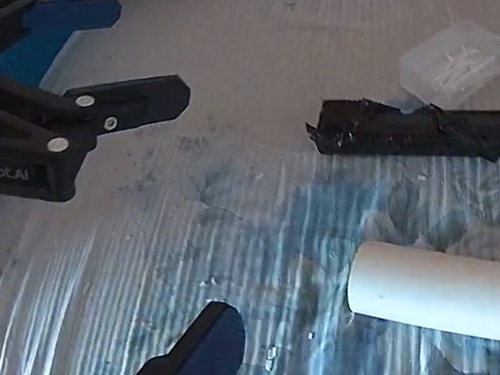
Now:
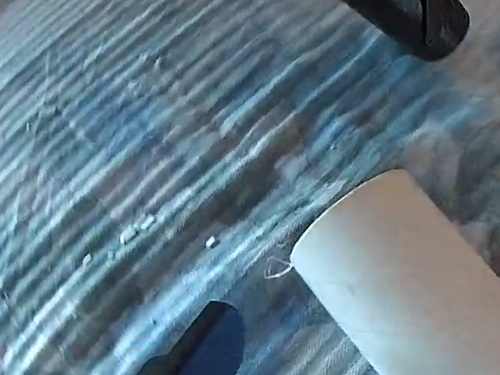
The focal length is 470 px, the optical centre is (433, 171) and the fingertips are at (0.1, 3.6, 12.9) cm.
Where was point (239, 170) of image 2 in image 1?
[297, 296]
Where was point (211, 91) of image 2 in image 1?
[253, 274]
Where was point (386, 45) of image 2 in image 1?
[317, 189]
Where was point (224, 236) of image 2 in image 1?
[314, 328]
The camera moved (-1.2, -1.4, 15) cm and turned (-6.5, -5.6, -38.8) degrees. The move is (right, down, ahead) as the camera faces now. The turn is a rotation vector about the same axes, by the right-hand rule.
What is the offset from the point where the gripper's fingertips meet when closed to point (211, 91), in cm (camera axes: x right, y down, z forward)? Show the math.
Match in image 1: (253, 274)
Lens distortion: large, but it mostly cancels out here
Without the rotation = (253, 274) rotated by (6.5, 5.6, 38.8) degrees = (295, 106)
Shift in x = 295 - 211 = 84 px
Pixels from centre = 295 - 433 = -138 px
Depth = (focal length · move right - pixels from centre · move ahead) / shift = (470 · (-1.2) - (-138) · 15) / 84 = (-564 - (-2070)) / 84 = 1506 / 84 = 17.9 cm
Right of the camera ≈ -9.3 cm
Down from the camera ≈ -3.4 cm
Offset = (right, down, depth) - fingertips = (-9.3, -3.4, 17.9) - (0.1, 3.6, 12.9) = (-9.4, -7.0, 5.0) cm
Between the fingers? no
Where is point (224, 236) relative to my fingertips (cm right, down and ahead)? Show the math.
Match in image 1: (314, 328)
Lens distortion: large, but it mostly cancels out here
Without the rotation = (314, 328) rotated by (6.5, 5.6, 38.8) degrees = (309, 183)
Shift in x = 309 - 224 = 85 px
Pixels from centre = 309 - 433 = -124 px
Depth = (focal length · move right - pixels from centre · move ahead) / shift = (470 · (-1.2) - (-124) · 15) / 85 = (-564 - (-1860)) / 85 = 1296 / 85 = 15.2 cm
Right of the camera ≈ -7.4 cm
Down from the camera ≈ 2.3 cm
Offset = (right, down, depth) - fingertips = (-7.4, 2.3, 15.2) - (0.1, 3.6, 12.9) = (-7.5, -1.3, 2.3) cm
Between the fingers? no
